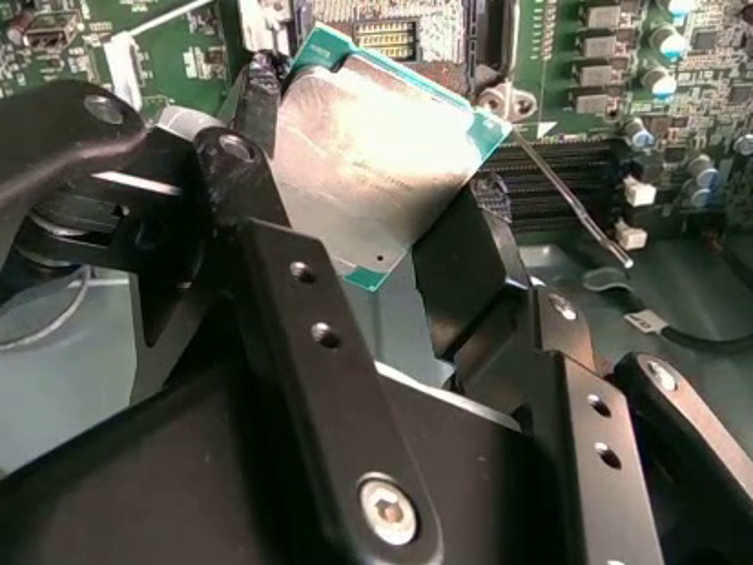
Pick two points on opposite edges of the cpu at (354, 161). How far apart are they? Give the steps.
Real span ≈ 4.0 cm
Edge pixels: (278, 121), (443, 208)
Apparent span = √((443 − 278)² + (208 − 121)²) = 187 px
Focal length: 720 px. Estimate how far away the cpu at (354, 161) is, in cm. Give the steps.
Depth = focal length × real span / apparent span = 720 × 4.0 / 187 = 15.4 cm
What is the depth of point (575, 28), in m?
0.236
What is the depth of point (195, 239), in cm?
11.3
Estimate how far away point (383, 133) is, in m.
0.142
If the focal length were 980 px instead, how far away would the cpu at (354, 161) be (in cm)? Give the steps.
Depth = focal length × real span / apparent span = 980 × 4.0 / 187 = 21.0 cm
